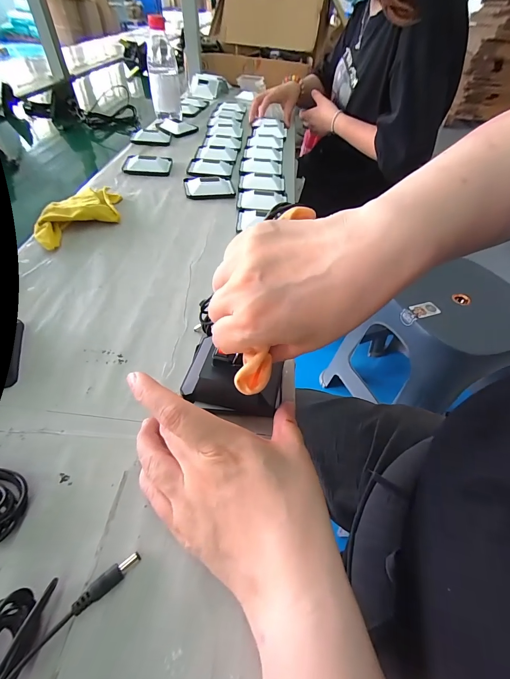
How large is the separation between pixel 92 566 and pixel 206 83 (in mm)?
1155

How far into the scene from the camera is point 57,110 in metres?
0.73

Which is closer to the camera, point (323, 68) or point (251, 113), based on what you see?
point (251, 113)

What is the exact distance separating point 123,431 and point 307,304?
171mm

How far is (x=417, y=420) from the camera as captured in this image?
401mm

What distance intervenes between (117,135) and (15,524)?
83.8 centimetres

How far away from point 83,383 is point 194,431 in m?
0.14

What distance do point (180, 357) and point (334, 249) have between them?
174 mm

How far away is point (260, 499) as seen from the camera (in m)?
0.16

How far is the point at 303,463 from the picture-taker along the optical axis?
0.611ft

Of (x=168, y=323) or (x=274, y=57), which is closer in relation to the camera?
(x=168, y=323)

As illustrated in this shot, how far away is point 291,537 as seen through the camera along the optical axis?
150 millimetres

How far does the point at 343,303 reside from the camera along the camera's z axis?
16.4 cm

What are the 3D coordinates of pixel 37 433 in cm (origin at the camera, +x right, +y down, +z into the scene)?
(-16.1, 7.0, 22.7)

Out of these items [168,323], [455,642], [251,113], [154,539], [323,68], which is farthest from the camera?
[323,68]

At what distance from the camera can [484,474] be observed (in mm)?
160

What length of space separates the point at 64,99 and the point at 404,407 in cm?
97.8

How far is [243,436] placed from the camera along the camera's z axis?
18.2cm

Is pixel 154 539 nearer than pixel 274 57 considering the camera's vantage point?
Yes

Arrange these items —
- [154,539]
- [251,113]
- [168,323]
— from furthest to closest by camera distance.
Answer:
[251,113], [168,323], [154,539]

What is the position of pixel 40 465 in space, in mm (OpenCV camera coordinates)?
(-148, 87, 213)

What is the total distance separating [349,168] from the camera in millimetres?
830

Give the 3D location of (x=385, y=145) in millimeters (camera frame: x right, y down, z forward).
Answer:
(303, -452, 715)
